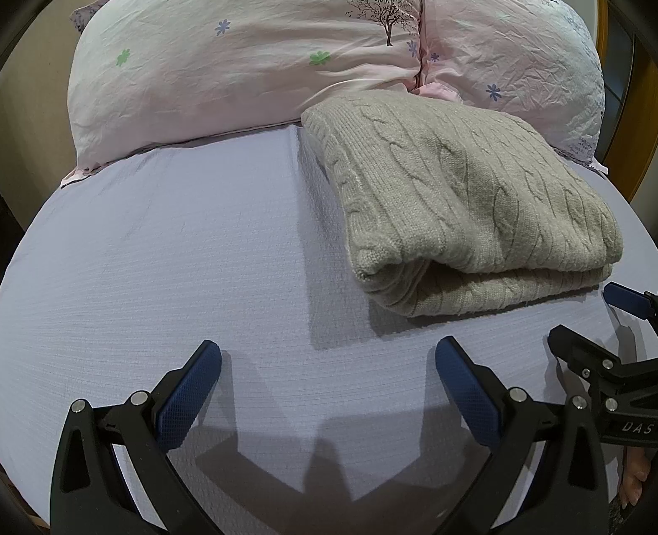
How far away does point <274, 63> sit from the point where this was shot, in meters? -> 0.207 meters
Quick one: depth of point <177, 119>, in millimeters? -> 226 millimeters
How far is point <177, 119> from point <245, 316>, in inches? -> 10.3 inches
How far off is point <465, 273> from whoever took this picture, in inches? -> 4.6 inches
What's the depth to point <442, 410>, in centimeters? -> 9.4 centimeters
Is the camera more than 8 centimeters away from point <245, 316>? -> yes
